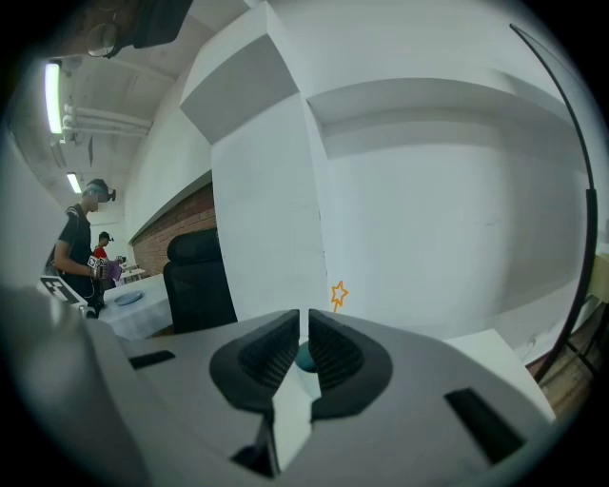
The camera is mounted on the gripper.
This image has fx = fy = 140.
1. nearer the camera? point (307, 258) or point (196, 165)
Point (307, 258), by the look of it.
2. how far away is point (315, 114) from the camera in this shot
Depth: 0.364 metres.
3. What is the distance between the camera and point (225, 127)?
The depth is 0.377 metres.
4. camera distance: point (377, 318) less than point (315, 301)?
no
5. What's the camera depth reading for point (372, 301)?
I'd say 0.463 metres.
